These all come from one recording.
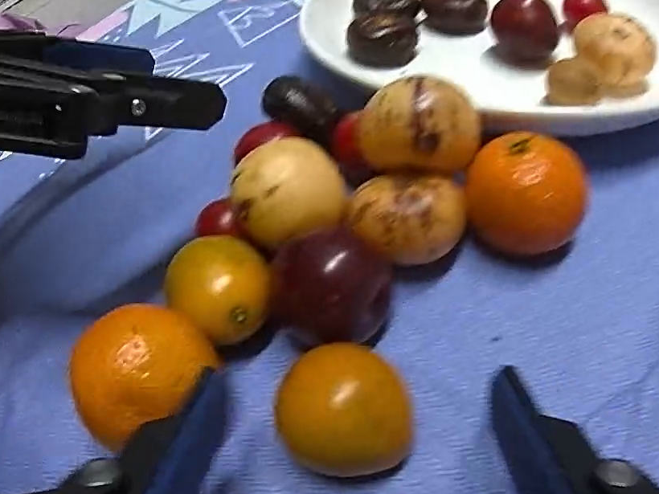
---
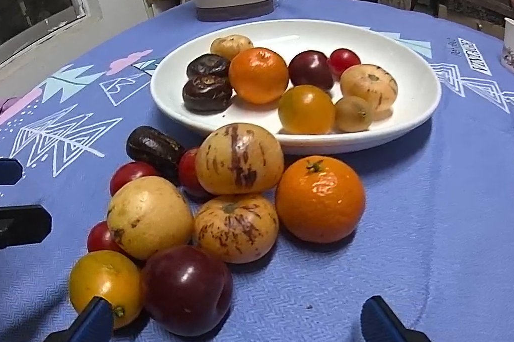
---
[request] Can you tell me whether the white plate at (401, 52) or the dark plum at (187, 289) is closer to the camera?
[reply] the dark plum
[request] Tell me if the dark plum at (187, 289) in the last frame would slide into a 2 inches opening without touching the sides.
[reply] yes
